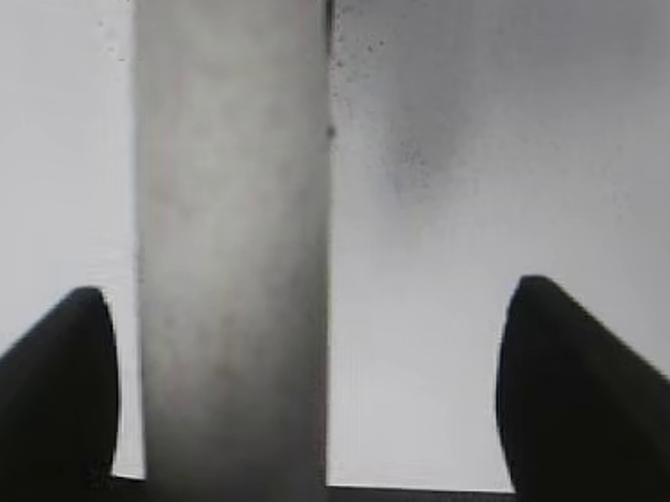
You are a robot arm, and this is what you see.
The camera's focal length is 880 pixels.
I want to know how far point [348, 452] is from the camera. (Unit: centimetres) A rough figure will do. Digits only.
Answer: 30
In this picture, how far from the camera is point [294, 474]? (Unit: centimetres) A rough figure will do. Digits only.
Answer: 9
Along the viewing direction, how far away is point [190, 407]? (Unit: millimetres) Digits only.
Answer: 83
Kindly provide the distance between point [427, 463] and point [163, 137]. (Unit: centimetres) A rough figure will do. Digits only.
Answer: 25
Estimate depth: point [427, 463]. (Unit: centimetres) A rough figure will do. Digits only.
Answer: 30
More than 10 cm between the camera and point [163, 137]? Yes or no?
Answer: No.
